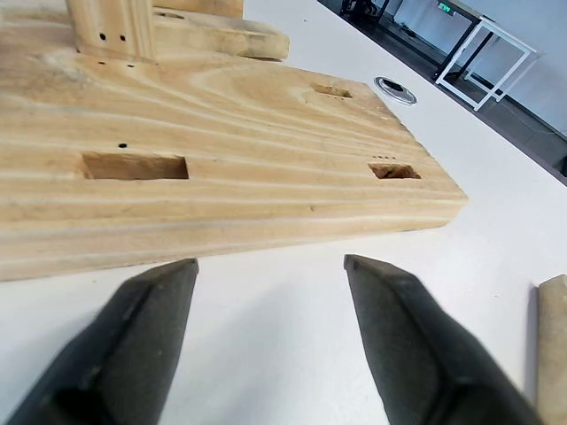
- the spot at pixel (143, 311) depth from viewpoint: 6 cm
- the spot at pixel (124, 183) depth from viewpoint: 10 cm
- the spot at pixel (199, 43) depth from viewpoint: 19 cm
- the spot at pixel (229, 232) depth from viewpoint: 12 cm
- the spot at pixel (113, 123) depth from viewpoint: 11 cm
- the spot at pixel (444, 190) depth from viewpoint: 17 cm
